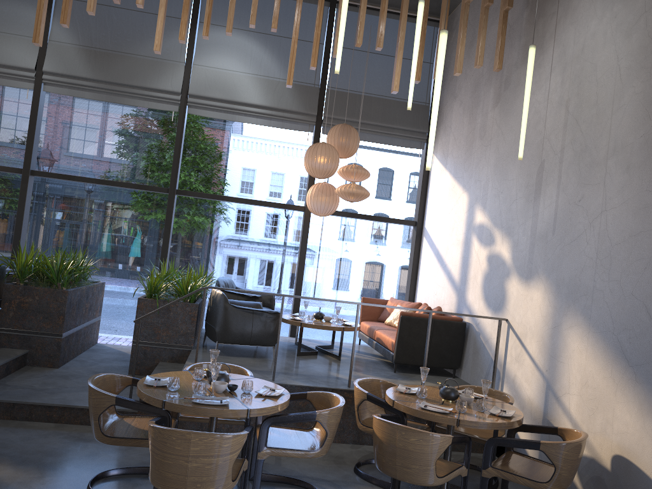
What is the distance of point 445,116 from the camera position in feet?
28.3

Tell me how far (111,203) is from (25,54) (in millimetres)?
17290

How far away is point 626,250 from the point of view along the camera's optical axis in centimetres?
423

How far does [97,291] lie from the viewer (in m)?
7.89

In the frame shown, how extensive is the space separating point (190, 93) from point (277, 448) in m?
6.09

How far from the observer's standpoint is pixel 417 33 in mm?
5158

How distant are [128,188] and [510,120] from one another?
5.46m

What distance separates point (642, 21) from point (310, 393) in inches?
153

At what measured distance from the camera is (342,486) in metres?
4.51

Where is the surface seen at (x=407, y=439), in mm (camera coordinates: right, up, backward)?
(530, -1270, -3687)

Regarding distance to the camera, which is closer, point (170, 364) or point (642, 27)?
point (642, 27)

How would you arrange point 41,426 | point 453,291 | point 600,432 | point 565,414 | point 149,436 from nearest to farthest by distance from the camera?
point 149,436, point 600,432, point 565,414, point 41,426, point 453,291

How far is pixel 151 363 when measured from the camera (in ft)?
21.7

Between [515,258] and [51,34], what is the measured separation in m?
7.18

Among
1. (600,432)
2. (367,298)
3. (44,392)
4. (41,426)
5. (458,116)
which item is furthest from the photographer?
(367,298)

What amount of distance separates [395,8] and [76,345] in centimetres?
686

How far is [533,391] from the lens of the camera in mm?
5239

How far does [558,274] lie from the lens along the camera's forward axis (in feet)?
16.7

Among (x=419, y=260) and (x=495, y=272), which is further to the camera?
(x=419, y=260)

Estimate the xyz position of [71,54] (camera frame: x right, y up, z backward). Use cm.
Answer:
(-372, 278, -827)

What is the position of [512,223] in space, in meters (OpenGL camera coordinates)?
(2.00, 0.23, -6.07)

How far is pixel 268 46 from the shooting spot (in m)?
8.72

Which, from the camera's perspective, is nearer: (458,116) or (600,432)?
(600,432)
